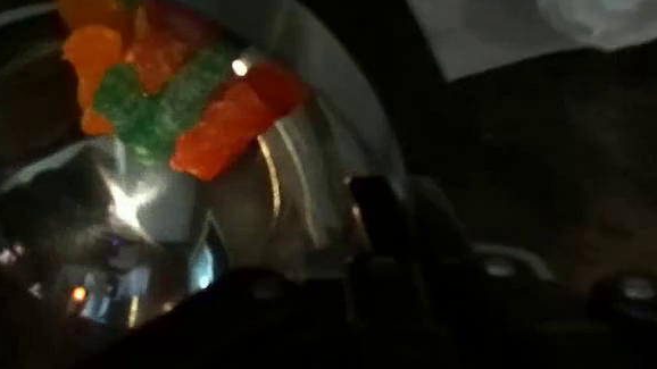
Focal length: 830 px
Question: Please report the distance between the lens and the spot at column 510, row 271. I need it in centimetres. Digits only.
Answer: 13.2

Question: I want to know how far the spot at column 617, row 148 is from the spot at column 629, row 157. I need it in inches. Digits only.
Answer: 0.4

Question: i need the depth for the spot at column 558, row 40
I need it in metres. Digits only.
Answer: 0.413

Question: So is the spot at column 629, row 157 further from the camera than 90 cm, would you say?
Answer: no

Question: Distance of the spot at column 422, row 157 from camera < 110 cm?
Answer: yes

